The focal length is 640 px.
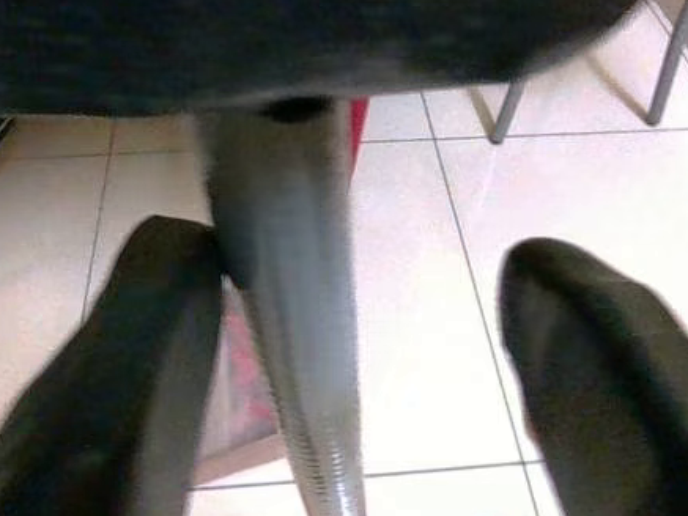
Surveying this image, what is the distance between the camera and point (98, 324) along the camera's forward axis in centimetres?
6.8

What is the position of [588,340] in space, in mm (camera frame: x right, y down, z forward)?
(27, 9, 72)

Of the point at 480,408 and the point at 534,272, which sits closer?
the point at 534,272

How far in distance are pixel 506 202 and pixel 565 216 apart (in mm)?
93

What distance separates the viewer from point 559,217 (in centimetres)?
100.5

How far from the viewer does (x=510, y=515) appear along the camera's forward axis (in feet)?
2.478

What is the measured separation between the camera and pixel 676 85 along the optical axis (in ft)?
3.926

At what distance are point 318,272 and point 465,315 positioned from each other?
2.724ft

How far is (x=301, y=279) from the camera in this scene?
90 mm

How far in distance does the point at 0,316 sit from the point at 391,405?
1.781 ft

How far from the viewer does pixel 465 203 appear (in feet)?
3.325

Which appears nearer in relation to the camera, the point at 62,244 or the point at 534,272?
the point at 534,272

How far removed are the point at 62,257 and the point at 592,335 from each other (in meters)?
0.956

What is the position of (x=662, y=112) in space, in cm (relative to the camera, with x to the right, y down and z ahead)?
(55.1, -25.3, 111.3)

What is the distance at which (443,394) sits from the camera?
2.740 feet

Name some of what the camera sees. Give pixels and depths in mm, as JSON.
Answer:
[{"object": "metal shaft", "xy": [296, 376], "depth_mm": 112}]

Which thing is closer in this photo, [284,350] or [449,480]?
[284,350]

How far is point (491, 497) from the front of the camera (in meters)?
0.765
